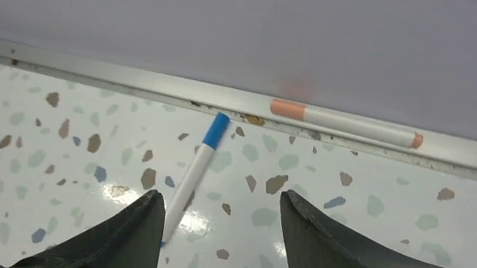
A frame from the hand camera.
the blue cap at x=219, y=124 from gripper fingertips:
15.4 cm
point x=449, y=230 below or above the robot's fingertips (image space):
below
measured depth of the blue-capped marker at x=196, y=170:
29.4 cm
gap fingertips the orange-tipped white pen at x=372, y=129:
17.1 cm
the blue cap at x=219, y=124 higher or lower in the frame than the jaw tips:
higher
